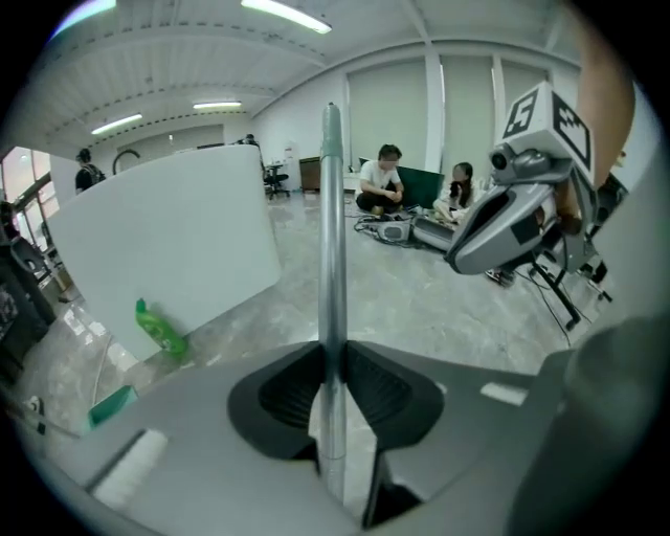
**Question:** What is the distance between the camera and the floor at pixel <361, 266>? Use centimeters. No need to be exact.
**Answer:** 82 centimeters

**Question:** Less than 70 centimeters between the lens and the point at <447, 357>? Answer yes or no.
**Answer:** Yes

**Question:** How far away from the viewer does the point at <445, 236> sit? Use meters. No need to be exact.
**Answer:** 0.94 meters

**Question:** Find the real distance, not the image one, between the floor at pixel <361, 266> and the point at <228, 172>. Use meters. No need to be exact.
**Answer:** 0.70 meters

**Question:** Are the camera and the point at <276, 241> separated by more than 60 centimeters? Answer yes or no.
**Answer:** Yes

